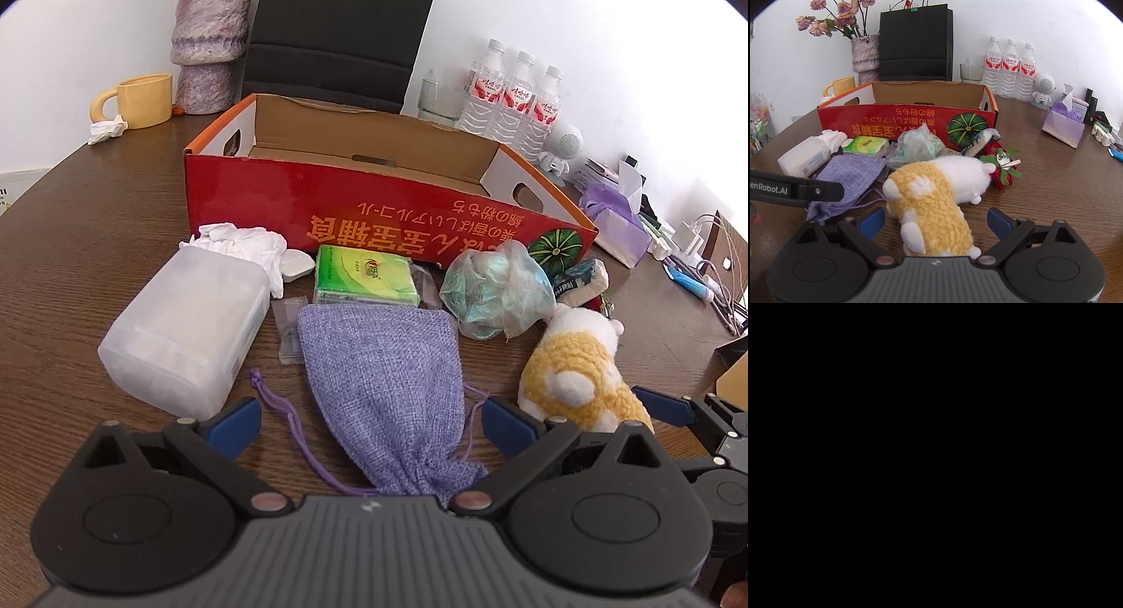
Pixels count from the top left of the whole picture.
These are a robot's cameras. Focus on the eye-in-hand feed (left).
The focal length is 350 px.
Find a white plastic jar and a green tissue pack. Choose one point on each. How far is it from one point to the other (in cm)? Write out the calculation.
White plastic jar: at (187, 323), depth ≈ 14.4 cm
Green tissue pack: at (365, 276), depth ≈ 22.6 cm
Offset across the image ≈ 8.5 cm
Depth offset = 22.6 - 14.4 = 8.2 cm
Distance = sqrt(offset across the image^2 + depth offset^2) = sqrt(8.5^2 + 8.2^2) = 11.8 cm
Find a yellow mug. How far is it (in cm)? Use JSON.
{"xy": [141, 101], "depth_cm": 36.7}
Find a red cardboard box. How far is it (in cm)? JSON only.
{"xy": [327, 211], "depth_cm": 22.5}
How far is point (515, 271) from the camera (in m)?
0.214
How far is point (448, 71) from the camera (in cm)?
52.4
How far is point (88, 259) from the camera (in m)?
0.206
